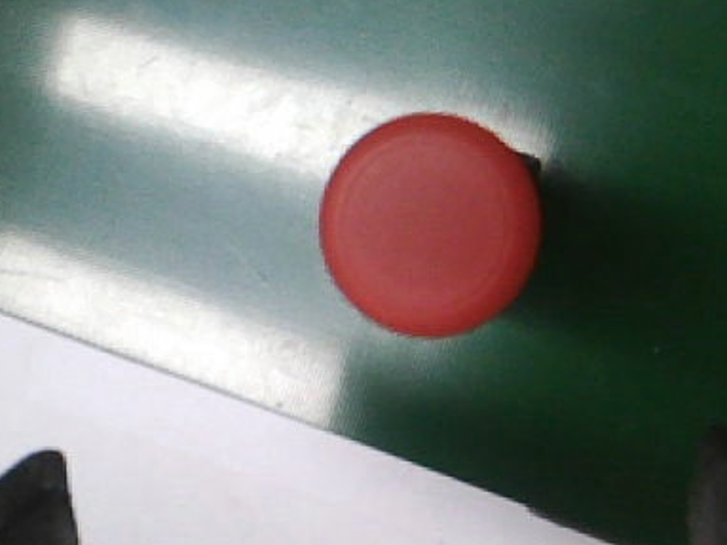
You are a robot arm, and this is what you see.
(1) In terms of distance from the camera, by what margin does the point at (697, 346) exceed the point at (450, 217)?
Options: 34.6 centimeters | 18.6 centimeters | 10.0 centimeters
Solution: 10.0 centimeters
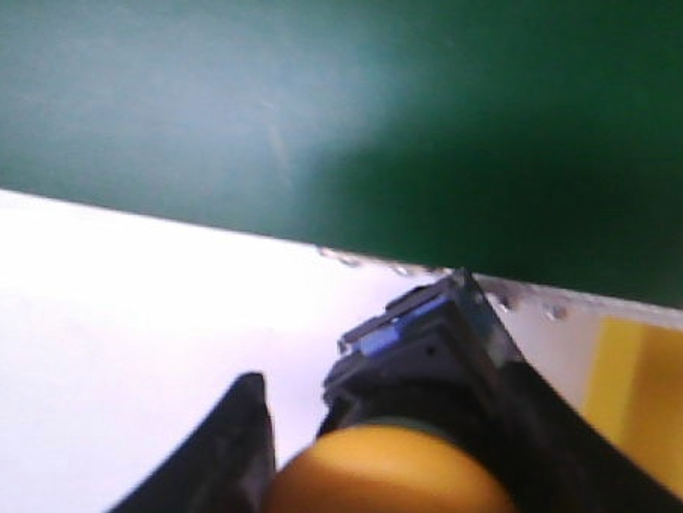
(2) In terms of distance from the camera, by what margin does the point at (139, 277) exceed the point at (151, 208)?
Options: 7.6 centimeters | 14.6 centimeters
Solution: 7.6 centimeters
